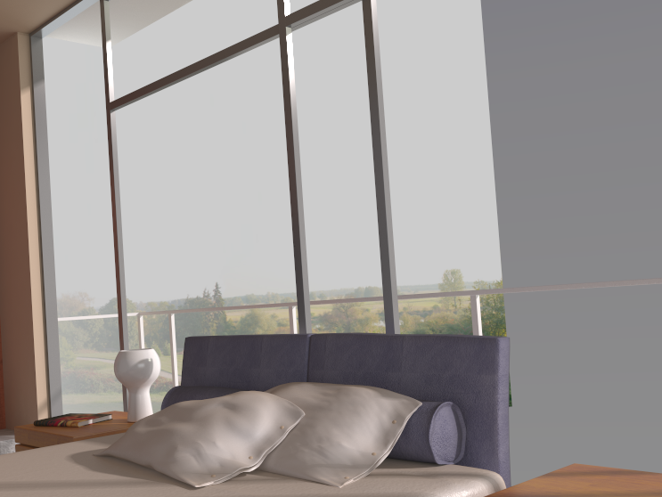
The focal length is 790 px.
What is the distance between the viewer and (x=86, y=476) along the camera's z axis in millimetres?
2484

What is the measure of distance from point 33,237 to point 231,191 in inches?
675

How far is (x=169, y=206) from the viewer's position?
73.5ft

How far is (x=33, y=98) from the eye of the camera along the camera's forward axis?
18.5 feet

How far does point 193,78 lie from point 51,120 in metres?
4.25

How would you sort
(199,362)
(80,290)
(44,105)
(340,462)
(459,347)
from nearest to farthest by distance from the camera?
(340,462)
(459,347)
(199,362)
(44,105)
(80,290)

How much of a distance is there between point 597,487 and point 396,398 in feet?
2.15

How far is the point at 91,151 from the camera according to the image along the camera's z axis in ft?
73.2

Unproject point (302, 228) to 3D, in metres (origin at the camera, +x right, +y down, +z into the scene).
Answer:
(-0.13, -0.09, 3.68)

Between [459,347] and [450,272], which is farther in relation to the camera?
[450,272]

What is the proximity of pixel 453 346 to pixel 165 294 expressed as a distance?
20348 mm

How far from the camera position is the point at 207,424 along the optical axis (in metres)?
2.50

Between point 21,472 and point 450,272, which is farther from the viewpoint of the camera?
point 450,272

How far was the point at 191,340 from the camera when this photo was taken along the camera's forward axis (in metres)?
3.57

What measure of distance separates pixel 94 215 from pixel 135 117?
3073 millimetres

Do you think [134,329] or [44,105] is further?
[134,329]

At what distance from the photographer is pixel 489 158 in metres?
23.4

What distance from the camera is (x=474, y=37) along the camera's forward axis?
77.5ft

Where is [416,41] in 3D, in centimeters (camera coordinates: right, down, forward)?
(248, -604, 2345)

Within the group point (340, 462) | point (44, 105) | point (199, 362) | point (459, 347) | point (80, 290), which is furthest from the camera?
point (80, 290)

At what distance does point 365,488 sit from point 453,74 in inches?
882

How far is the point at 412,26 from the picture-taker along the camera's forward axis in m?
23.5

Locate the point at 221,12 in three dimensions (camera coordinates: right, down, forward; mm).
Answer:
(-3182, -6854, 22960)
